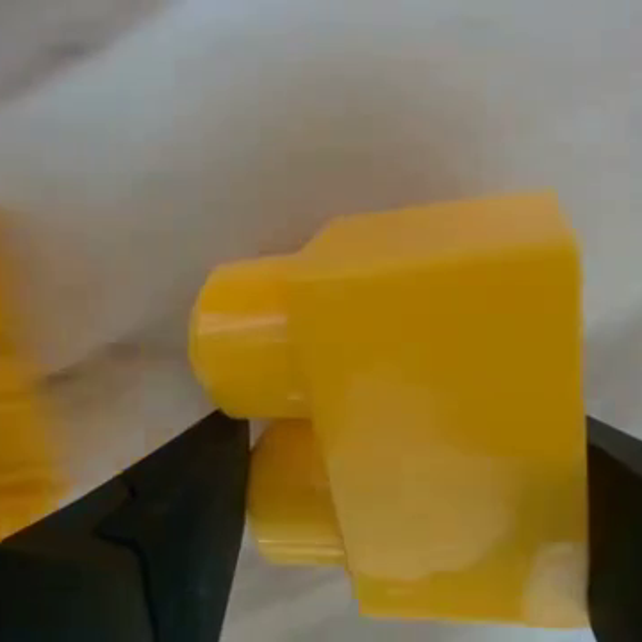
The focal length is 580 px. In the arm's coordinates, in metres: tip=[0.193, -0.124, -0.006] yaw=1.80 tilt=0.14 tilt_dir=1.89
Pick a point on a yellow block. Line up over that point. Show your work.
Yellow block: at (434, 402)
Where the gripper would land: (401, 426)
Gap right in the picture ≈ -0.002 m
Gap up in the picture ≈ 0.019 m
Picture right, in the arm's axes = (cos(yaw), sin(yaw)) = (cos(1.80), sin(1.80)) = (-0.227, 0.974)
Picture up, in the arm's axes = (-sin(yaw), cos(yaw)) = (-0.974, -0.227)
Move = gap right × picture right + gap up × picture up = -0.002 × (-0.227, 0.974) + 0.019 × (-0.974, -0.227) = (-0.018, -0.006) m
Target = tip + move = (0.193, -0.124) + (-0.018, -0.006) = (0.175, -0.130) m
Distance to move = √((-0.018)² + (-0.006)²) = 0.019 m
Lined up before moving (within 0.02 m)? 0.019 < 0.02, so yes
